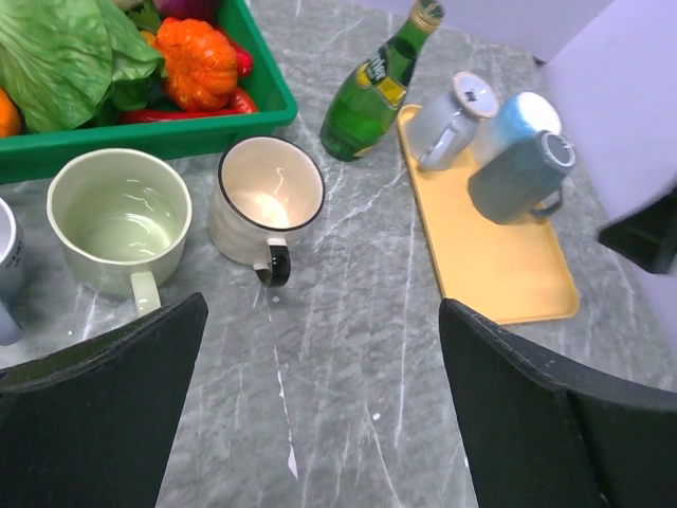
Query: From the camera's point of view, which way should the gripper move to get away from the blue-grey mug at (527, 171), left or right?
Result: Left.
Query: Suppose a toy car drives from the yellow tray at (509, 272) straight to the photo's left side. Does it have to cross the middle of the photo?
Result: Yes.
